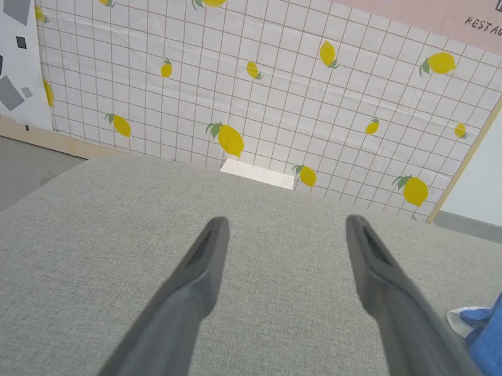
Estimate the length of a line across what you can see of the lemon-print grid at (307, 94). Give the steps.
Real size ~ 122.1 cm
Edges: (39, 31), (476, 134)
Size in the image = sqrt((476 - 39)**2 + (134 - 31)**2) = 449 px
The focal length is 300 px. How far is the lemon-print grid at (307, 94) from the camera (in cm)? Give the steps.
Distance = focal length * real size / size in the image = 300 * 122.1 / 449 = 81.6 cm
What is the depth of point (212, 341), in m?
0.204
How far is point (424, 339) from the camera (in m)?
0.062
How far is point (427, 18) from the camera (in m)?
0.688
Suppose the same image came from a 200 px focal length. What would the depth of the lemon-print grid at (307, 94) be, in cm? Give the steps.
Distance = focal length * real size / size in the image = 200 * 122.1 / 449 = 54.4 cm
